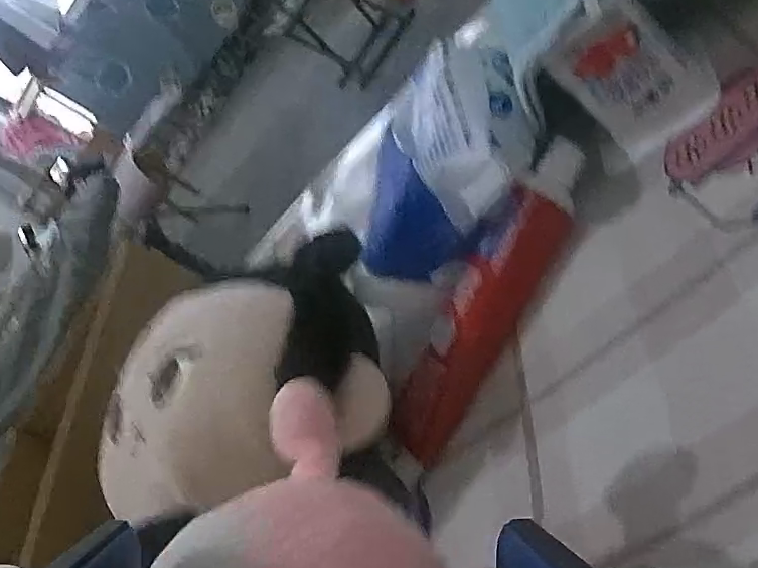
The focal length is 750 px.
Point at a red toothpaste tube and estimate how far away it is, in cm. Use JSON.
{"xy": [516, 253], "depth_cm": 28.4}
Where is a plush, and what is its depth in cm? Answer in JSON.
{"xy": [186, 417], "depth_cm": 28.0}
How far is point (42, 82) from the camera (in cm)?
370.6
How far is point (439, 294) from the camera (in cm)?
30.9
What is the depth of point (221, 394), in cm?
27.8
